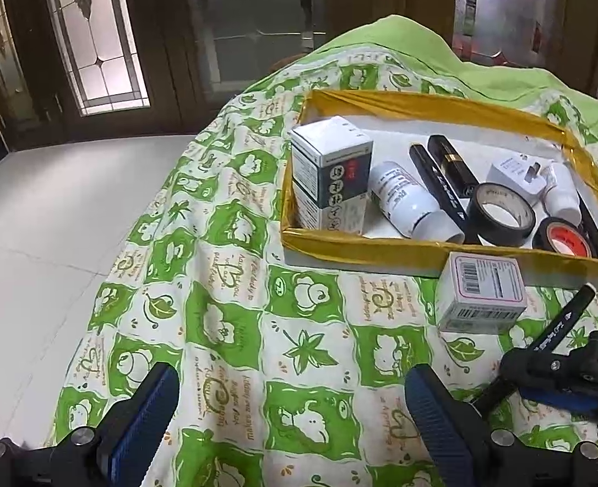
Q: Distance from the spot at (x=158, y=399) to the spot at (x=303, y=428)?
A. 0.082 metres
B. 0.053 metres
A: A
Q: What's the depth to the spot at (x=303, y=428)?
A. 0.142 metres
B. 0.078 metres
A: A
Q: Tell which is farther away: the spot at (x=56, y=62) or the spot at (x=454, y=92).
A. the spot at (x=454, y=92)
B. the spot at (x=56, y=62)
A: B
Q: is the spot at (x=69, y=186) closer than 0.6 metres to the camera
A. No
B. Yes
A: A
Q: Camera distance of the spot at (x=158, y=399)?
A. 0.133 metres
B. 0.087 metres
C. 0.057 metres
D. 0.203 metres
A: B
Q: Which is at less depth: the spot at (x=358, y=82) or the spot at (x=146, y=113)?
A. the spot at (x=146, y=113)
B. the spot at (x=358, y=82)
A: B
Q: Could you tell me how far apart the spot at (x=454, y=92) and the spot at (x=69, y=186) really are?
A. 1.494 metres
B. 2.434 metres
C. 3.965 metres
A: A
